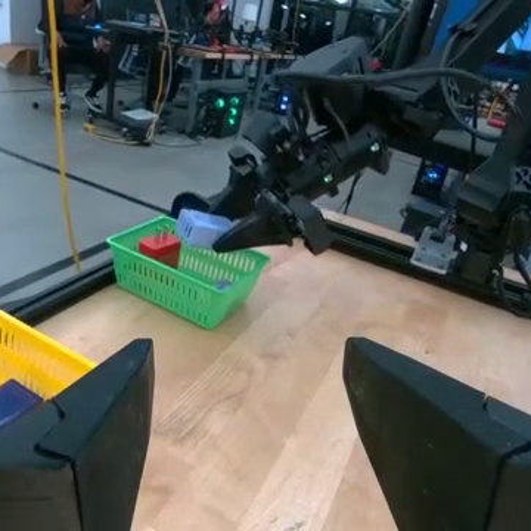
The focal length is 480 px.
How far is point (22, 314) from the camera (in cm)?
44.5
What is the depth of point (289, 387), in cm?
44.2
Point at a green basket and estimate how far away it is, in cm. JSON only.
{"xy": [180, 289], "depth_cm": 49.2}
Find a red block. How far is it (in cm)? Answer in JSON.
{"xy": [161, 245], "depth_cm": 52.8}
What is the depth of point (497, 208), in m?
0.597
